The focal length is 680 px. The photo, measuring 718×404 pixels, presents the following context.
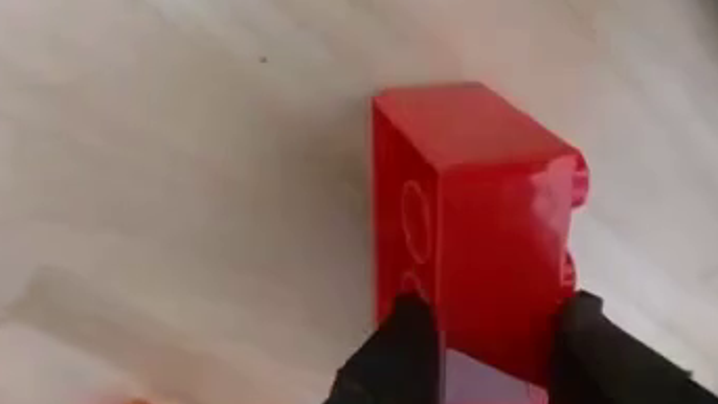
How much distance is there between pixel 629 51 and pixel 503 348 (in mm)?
54

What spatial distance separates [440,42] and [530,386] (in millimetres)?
55

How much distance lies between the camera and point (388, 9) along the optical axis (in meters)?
0.104

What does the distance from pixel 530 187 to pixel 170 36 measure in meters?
0.057

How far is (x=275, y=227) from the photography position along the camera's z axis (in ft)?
0.389

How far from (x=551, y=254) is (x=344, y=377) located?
34 millimetres

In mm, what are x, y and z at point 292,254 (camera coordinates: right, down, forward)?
(-11, 9, 121)

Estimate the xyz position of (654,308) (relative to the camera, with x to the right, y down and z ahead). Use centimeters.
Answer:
(6.1, 2.2, 13.4)

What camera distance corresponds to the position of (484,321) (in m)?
0.094

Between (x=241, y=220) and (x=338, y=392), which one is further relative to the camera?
(x=241, y=220)

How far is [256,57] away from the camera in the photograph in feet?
0.346

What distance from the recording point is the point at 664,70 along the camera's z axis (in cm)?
11.1

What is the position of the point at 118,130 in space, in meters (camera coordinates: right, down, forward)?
(-0.037, -0.011, 0.109)

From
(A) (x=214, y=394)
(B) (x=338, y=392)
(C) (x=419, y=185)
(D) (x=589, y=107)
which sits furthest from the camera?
(A) (x=214, y=394)

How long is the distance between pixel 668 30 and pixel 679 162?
2.5 centimetres

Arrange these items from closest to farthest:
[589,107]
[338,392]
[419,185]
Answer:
[338,392] < [419,185] < [589,107]

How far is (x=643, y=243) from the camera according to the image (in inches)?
4.99

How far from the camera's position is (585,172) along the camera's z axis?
0.293 ft

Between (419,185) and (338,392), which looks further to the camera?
(419,185)

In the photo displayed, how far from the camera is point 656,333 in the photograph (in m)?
0.137

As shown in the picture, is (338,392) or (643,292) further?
(643,292)

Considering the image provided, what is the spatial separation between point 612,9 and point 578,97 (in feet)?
0.050

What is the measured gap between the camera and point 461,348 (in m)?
0.095
